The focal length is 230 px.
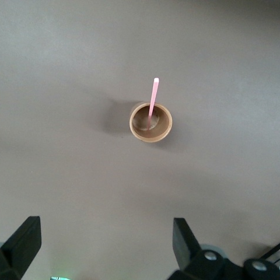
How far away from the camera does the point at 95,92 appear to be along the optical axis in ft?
1.806

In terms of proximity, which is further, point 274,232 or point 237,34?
point 274,232

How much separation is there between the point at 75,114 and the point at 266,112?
479mm

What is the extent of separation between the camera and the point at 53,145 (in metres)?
0.570

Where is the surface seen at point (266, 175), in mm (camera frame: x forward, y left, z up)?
(621, -336, -96)

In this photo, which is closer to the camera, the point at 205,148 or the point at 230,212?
the point at 205,148

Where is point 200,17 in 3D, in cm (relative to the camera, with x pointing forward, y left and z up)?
(53.3, -14.0, 28.4)

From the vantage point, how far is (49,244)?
2.050 feet

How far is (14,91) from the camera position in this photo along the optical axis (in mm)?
537

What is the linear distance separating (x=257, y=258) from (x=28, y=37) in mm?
853

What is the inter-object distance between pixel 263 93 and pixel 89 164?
0.473m

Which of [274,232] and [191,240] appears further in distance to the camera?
[274,232]

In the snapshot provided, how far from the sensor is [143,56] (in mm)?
541

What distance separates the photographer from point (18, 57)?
0.522 m

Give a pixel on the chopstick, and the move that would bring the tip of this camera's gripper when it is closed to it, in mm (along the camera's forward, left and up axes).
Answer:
(153,99), offset (246, -45, 133)

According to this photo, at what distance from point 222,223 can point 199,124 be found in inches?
11.42

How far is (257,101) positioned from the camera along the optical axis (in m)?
0.579

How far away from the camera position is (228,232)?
648mm
